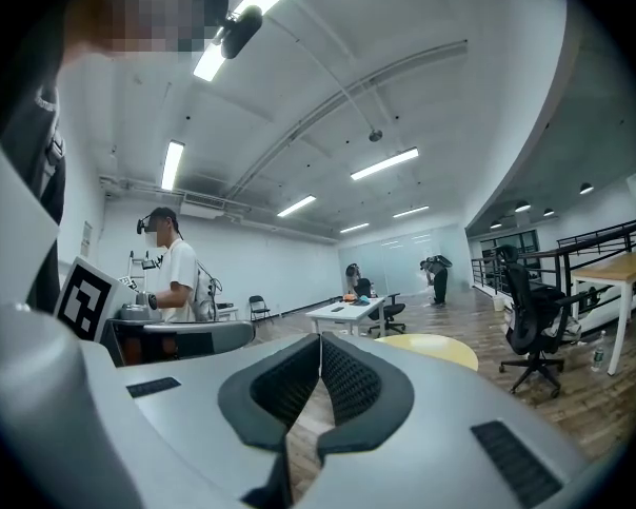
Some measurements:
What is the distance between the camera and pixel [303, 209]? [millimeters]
5889 millimeters

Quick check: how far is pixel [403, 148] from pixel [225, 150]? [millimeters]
3737 millimeters

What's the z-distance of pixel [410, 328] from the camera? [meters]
2.563 meters

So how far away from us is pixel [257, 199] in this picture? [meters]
4.711 meters

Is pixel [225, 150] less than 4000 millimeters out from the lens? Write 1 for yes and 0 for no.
1

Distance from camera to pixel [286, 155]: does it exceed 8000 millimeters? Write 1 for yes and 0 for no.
0

